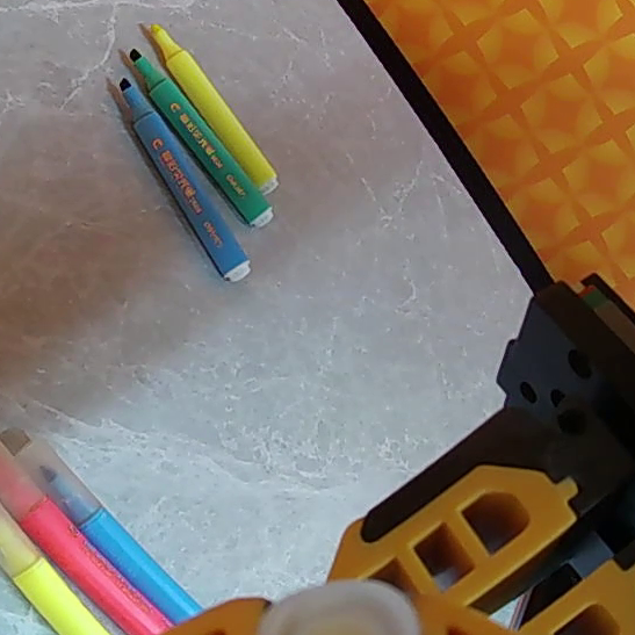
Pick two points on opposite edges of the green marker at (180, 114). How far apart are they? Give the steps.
Actual size ≈ 12.4 cm
Opposite edges: (130, 51), (266, 223)
Size in pixels = √((266 - 130)² + (223 - 51)²) = 219 px
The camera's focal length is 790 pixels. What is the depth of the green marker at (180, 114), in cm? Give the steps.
Distance = focal length × actual size / size in pixels = 790 × 12.4 / 219 = 44.7 cm
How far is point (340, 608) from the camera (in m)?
0.07
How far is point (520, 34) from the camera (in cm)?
71.2
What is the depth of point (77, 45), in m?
0.40
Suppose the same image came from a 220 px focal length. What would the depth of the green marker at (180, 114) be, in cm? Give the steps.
Distance = focal length × actual size / size in pixels = 220 × 12.4 / 219 = 12.5 cm
